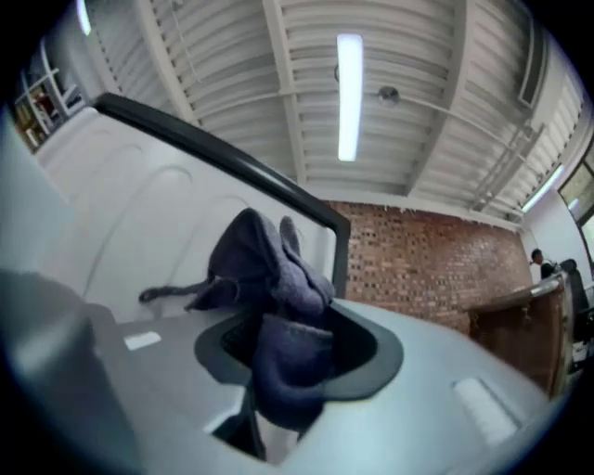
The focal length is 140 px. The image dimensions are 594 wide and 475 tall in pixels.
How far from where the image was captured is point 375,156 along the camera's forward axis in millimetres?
1581

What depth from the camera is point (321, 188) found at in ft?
6.756

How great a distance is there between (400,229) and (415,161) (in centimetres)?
99.2

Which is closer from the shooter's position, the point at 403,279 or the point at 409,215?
the point at 403,279

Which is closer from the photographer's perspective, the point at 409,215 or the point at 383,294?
the point at 383,294

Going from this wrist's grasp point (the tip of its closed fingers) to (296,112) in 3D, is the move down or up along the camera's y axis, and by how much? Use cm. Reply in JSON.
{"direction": "up", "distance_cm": 137.0}

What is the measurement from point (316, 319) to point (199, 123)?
8.659ft

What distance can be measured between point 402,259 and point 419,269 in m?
0.248

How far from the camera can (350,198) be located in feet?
6.197

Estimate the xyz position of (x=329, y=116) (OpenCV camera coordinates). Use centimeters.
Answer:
(35.4, -132.5, 131.0)

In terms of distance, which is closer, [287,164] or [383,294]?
[383,294]

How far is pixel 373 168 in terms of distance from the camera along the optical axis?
5.698 feet

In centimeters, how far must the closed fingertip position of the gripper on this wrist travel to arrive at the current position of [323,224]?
9.4

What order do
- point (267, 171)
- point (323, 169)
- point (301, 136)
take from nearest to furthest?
1. point (267, 171)
2. point (301, 136)
3. point (323, 169)

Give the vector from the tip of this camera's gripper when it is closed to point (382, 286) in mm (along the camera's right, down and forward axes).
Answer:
(909, 528, 1188)

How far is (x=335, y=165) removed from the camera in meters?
1.854

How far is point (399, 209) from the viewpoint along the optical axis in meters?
1.691

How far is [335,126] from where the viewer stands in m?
1.399

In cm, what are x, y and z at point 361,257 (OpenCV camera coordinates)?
(71.7, 29.1, 148.2)

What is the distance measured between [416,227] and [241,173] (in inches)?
84.62

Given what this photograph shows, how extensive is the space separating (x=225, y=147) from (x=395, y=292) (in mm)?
1738

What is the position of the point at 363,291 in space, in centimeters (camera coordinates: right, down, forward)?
(68.1, 62.7, 131.0)

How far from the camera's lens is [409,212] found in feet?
5.371

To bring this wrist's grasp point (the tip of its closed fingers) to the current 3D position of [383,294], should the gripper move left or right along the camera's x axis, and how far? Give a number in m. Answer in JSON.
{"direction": "right", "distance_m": 0.904}

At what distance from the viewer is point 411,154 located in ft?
4.598

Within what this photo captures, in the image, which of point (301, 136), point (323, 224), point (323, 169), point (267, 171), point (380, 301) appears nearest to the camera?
point (267, 171)

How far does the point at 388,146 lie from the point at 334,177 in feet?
2.886
